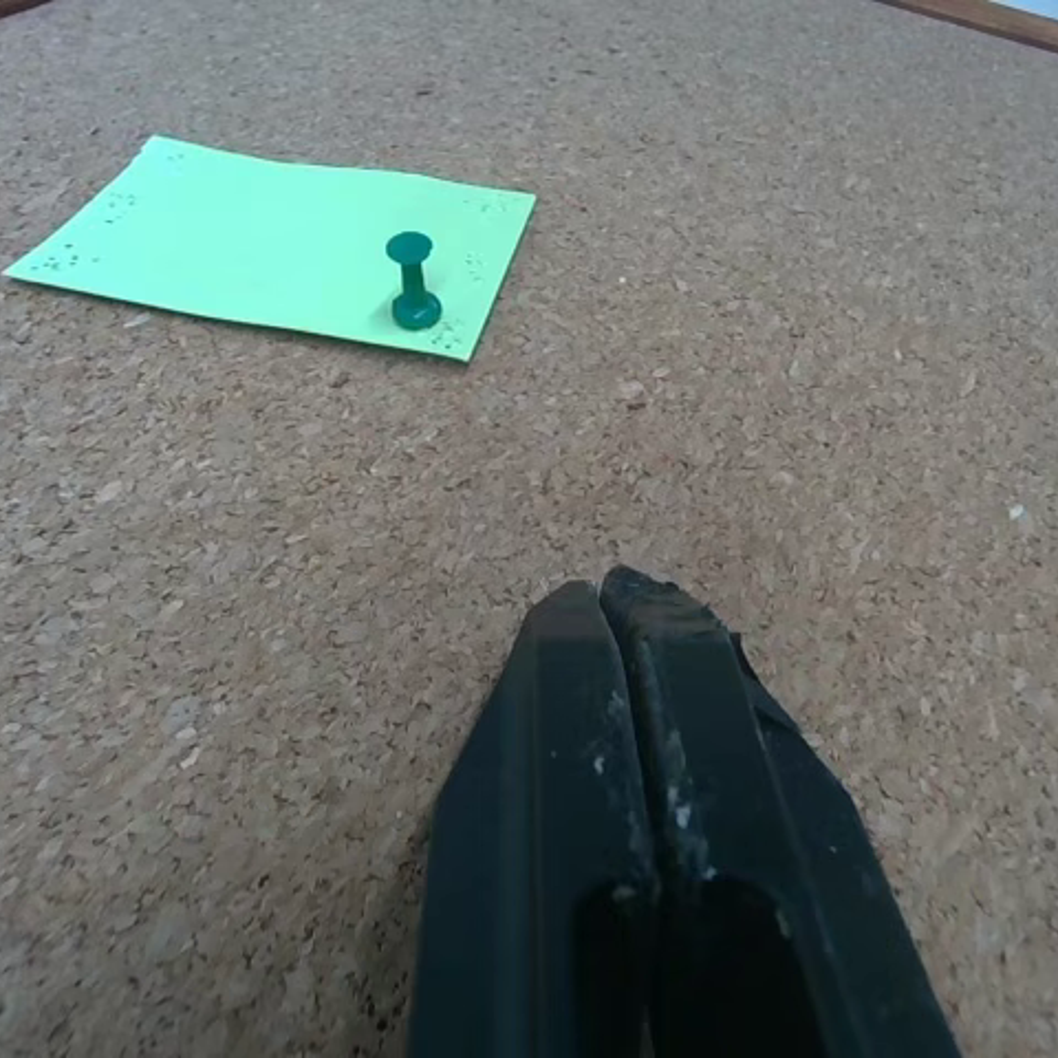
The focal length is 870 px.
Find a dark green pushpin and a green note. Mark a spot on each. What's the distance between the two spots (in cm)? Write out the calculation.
Dark green pushpin: pixel (417, 307), depth ≈ 13.5 cm
Green note: pixel (203, 232), depth ≈ 15.1 cm
Difference across the image ≈ 4.3 cm
Depth difference = 15.1 - 13.5 = 1.6 cm
Total distance = √(difference across the image² + depth difference²) = √(4.3² + 1.6²) = 4.6 cm
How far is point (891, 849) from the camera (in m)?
0.091
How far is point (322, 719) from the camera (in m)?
0.095
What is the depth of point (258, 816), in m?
0.088
